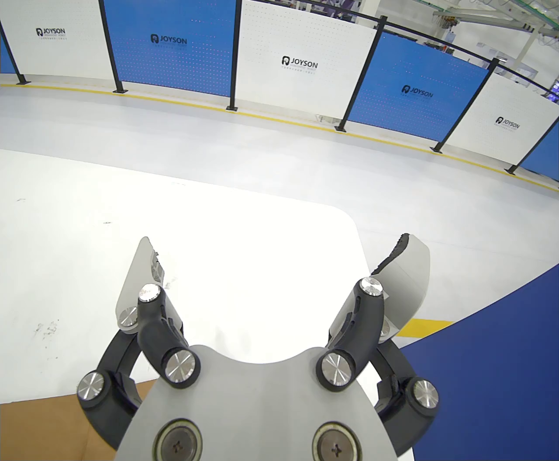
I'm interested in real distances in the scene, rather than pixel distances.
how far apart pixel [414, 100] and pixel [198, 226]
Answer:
10.9 feet.
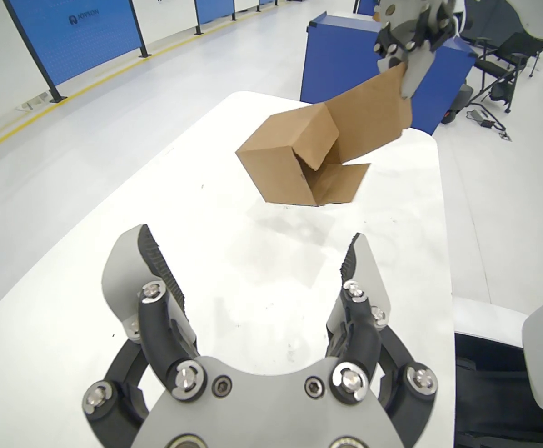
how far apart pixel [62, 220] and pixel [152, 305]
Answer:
5.4 feet.
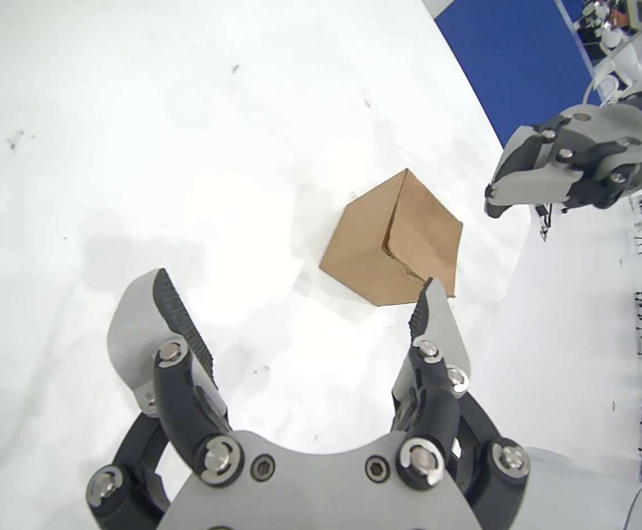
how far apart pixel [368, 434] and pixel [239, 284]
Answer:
0.6 feet.
